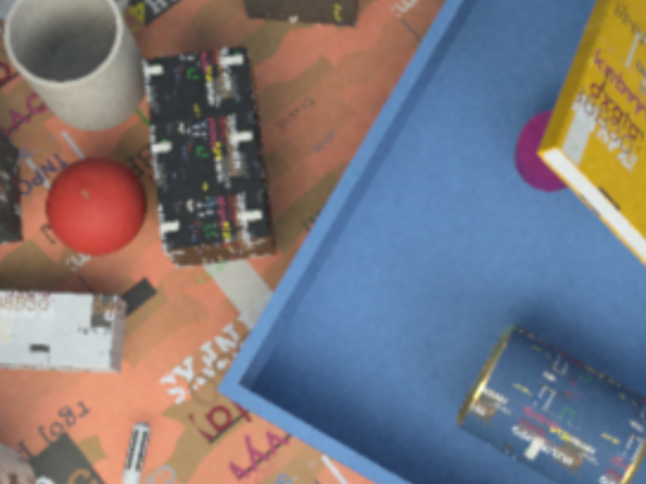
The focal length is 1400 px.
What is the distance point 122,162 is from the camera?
0.97 metres

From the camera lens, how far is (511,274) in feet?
3.08

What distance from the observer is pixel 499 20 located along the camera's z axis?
973 mm

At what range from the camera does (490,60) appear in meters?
0.97

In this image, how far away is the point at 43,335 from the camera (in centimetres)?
90.6

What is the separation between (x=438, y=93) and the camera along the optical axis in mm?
965

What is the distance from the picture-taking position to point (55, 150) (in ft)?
3.18
